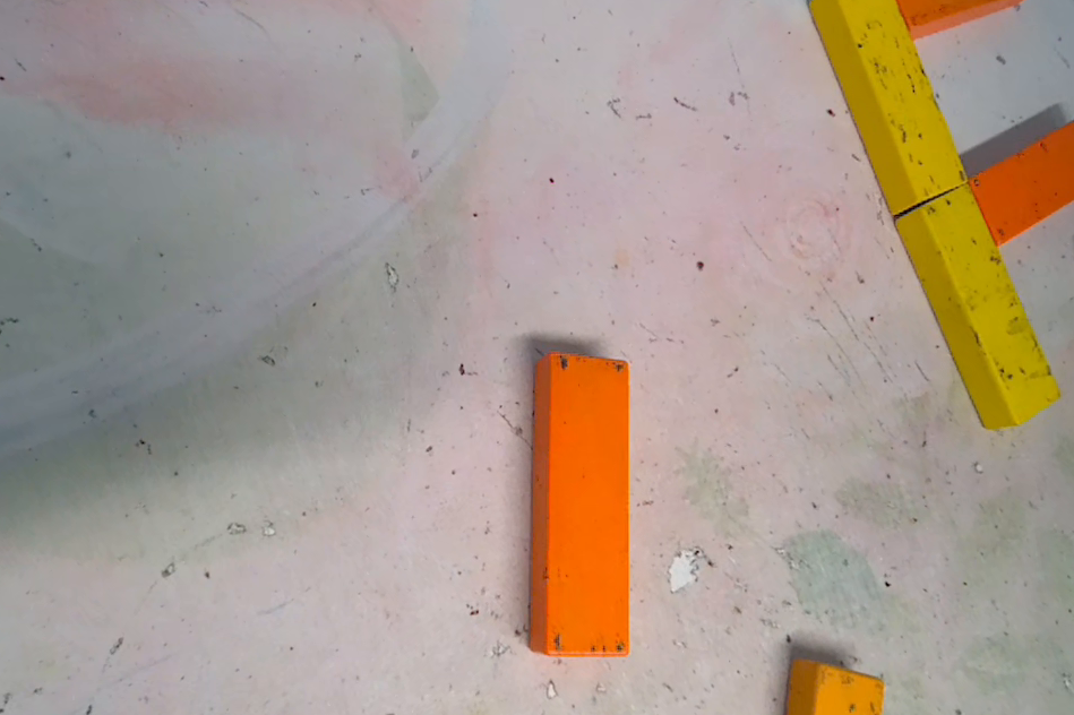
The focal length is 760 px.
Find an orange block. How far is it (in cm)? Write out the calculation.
Position in the image: (577, 523)
Edge pixels: (534, 504), (629, 505)
Span in the image = √((629 − 534)² + (505 − 504)²) = 95 px
Physical span ≈ 3.1 cm
Depth = focal length × physical span ÷ span in the image = 760 × 3.1 ÷ 95 = 24.8 cm
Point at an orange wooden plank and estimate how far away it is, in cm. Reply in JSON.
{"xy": [1067, 164], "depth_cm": 32.5}
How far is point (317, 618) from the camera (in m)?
0.22
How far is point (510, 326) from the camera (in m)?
0.25
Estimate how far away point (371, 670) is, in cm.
22.7
